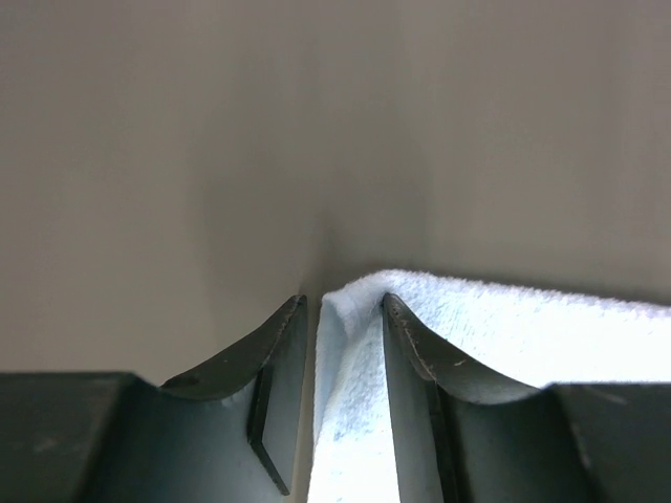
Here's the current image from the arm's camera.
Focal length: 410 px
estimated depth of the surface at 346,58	0.137 metres
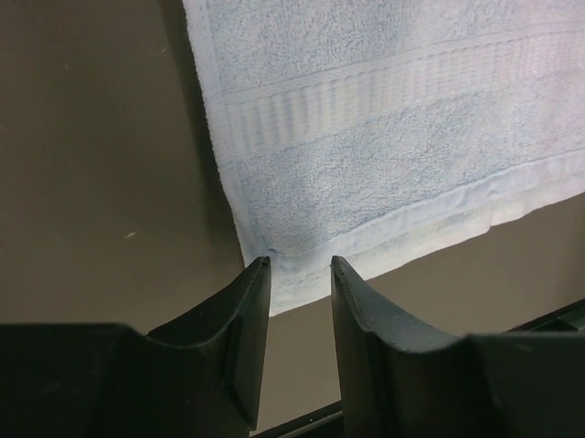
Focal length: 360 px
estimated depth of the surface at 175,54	0.114 metres
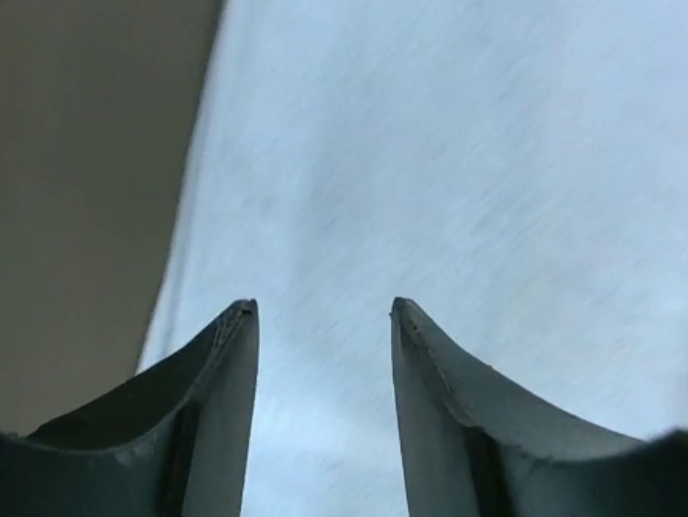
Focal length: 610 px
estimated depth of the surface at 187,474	0.077 metres
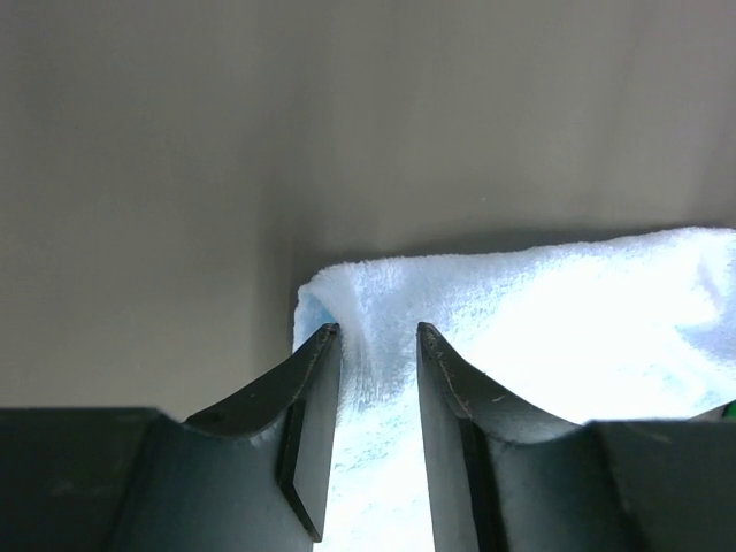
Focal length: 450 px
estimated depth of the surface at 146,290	0.151 metres
